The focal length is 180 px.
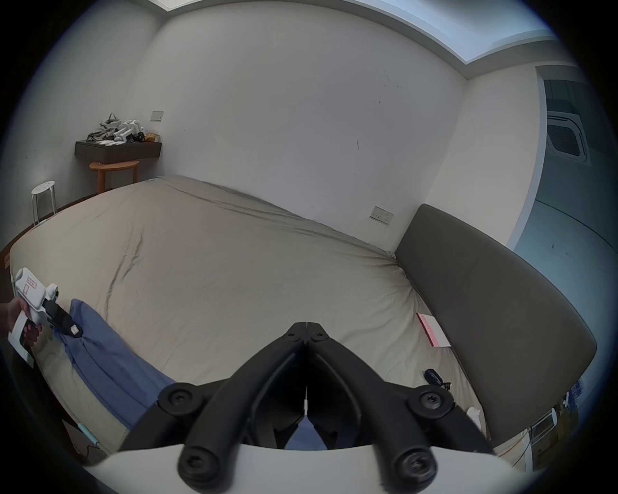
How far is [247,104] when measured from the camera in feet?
3.35

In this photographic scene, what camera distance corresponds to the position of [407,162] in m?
1.16

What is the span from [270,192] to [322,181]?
398 millimetres

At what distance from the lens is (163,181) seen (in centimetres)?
100.8

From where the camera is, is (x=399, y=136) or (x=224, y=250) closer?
(x=224, y=250)

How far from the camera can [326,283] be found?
0.74 meters

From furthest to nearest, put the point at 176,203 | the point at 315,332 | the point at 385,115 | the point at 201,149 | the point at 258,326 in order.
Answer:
the point at 201,149
the point at 385,115
the point at 176,203
the point at 258,326
the point at 315,332

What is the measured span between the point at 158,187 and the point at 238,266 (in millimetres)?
907

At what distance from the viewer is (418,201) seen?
1273mm

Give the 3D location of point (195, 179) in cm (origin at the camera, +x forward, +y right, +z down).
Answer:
(125.7, -93.8, -55.8)

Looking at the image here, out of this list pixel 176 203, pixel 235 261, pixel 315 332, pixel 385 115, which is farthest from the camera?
pixel 385 115

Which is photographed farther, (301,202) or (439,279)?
(301,202)

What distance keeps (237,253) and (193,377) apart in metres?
0.49

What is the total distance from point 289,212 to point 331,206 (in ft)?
1.06

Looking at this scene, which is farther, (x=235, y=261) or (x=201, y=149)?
(x=201, y=149)

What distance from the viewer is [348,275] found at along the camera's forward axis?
0.86m

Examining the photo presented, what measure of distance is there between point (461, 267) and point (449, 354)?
1.419 ft

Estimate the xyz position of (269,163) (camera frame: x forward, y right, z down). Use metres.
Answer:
(1.218, -0.289, -0.612)

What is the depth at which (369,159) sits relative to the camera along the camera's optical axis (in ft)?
3.85

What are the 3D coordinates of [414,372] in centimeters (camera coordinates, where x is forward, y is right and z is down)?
(43.8, 34.4, 41.1)

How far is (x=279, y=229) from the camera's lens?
1.02 meters

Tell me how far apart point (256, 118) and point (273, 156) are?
32.8 centimetres

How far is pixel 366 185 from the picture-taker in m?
1.26
